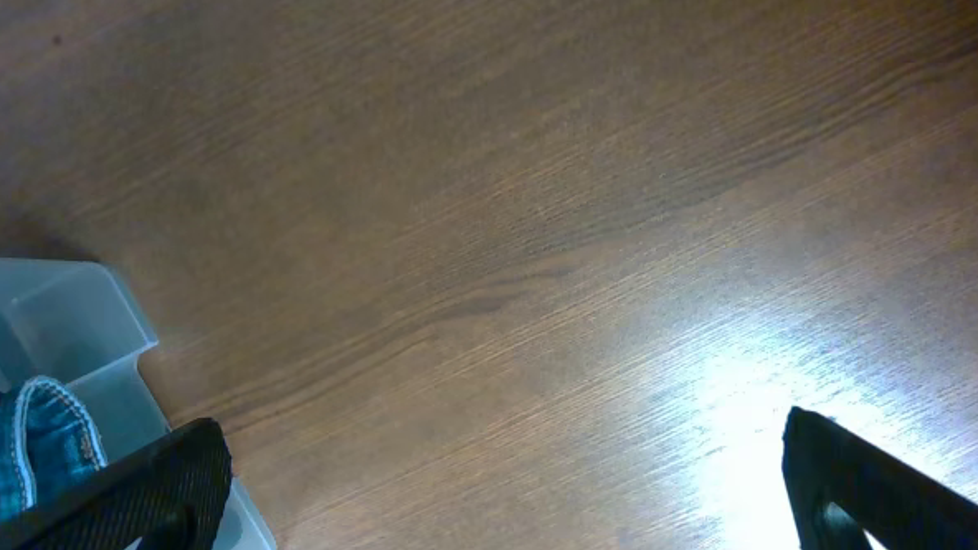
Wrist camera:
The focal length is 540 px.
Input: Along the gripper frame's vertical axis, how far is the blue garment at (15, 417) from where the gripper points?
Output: Down: 9.2 cm.
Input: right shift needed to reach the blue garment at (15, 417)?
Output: No.
